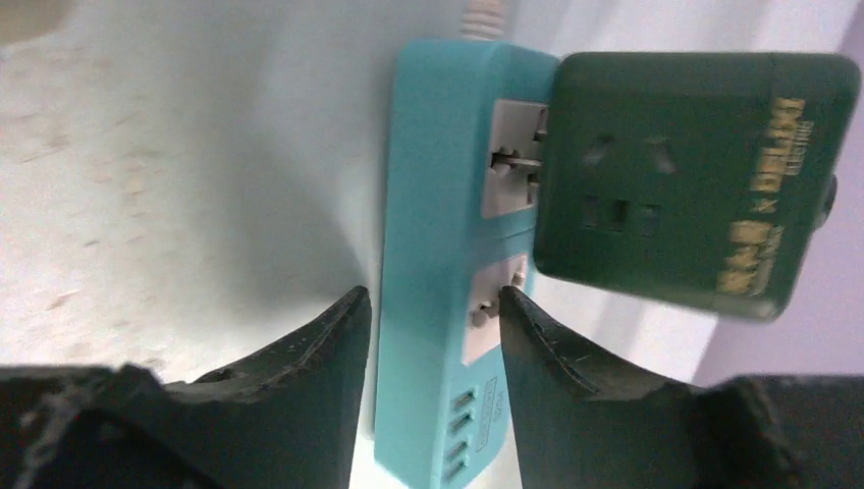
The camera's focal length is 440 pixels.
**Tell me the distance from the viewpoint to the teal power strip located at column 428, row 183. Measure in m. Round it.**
0.12

